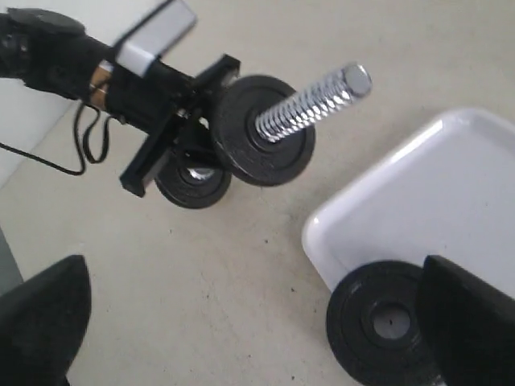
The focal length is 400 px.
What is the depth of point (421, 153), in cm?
36.4
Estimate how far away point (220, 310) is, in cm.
38.8
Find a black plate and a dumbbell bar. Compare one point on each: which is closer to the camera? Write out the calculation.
Black plate: at (385, 326), depth ≈ 28.6 cm
Dumbbell bar: at (310, 105), depth ≈ 24.8 cm
Comparison: 24.8 < 28.6
Answer: dumbbell bar
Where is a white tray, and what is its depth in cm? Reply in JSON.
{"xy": [459, 193], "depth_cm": 32.4}
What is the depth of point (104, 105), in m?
0.330
